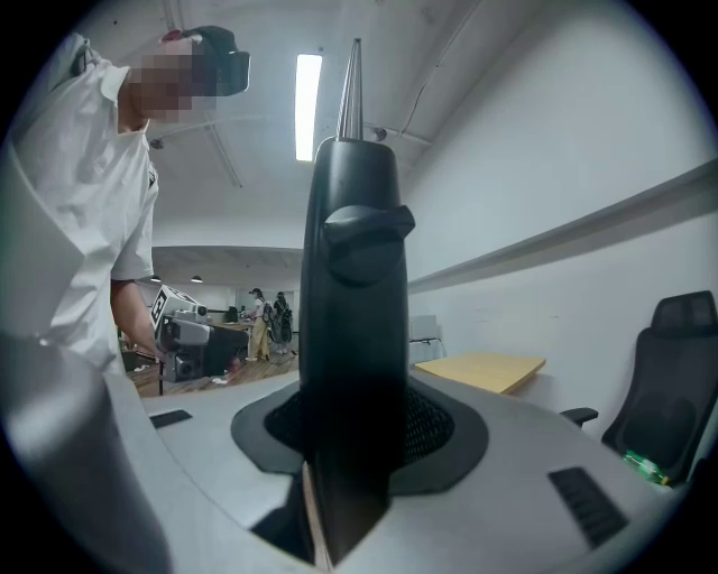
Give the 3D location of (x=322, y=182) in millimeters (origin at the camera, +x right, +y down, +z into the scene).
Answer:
(-19, -54, 79)

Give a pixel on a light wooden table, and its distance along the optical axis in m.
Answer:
(482, 369), 0.841 m

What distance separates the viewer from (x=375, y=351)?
0.072 m

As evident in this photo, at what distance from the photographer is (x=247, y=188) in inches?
111.30

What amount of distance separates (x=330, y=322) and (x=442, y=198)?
2.210m

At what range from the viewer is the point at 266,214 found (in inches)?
116.60

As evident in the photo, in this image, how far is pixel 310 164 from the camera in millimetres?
2408

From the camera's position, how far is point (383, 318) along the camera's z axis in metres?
0.073

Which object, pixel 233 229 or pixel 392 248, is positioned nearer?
pixel 392 248

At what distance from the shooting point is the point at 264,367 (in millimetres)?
2766

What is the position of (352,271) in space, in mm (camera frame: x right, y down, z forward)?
(-3, -6, 70)

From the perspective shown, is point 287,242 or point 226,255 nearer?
point 287,242

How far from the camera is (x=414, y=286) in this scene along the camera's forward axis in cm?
254.7

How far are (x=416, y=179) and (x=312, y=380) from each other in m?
2.851

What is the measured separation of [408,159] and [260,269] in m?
5.250

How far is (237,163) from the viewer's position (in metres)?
2.141

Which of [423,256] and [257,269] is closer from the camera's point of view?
[423,256]

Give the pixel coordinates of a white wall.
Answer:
(583, 146)
